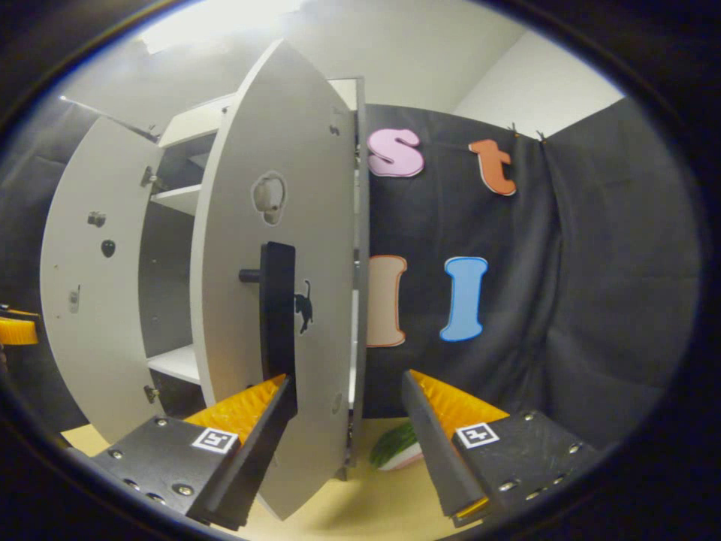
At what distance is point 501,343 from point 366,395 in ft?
1.768

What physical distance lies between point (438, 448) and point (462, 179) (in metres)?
0.889

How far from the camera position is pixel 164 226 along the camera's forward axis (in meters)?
0.454

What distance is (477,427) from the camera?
6.9cm

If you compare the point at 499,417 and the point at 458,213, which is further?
the point at 458,213

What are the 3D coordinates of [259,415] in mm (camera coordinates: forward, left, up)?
(88, 47, -78)

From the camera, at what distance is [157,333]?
424mm

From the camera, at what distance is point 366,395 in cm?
73.6

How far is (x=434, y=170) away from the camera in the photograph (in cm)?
75.2

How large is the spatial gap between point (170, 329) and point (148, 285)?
164 mm

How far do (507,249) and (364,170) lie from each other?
2.163 feet

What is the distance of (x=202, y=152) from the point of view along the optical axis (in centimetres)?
47.3

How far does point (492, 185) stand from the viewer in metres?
0.760

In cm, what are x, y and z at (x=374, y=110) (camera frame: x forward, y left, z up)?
(76.2, -7.0, 72.4)

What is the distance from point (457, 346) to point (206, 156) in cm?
104.1

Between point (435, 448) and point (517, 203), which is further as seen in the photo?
point (517, 203)

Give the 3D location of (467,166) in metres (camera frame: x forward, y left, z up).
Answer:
(0.760, -0.404, 0.438)

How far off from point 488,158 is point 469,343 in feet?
2.627

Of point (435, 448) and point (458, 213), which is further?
point (458, 213)

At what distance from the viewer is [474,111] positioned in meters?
1.469

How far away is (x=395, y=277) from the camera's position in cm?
74.2
